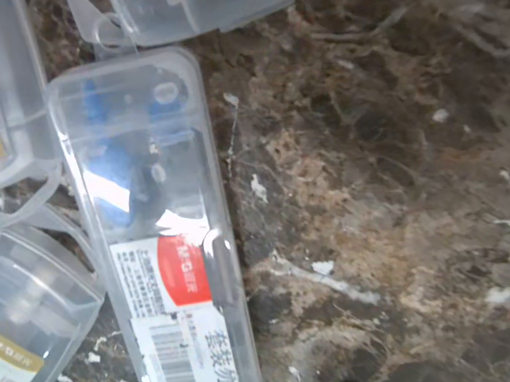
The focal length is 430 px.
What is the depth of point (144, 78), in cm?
11.0
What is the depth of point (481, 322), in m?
0.152
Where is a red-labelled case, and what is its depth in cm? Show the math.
Location: (163, 260)
Edge pixels: (96, 257), (231, 230)
Apparent size = √((231 − 96)² + (257 − 230)²) = 138 px
Actual size ≈ 4.2 cm
Distance = focal length × actual size / apparent size = 430 × 4.2 / 138 = 13.1 cm
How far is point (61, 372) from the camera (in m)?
0.157
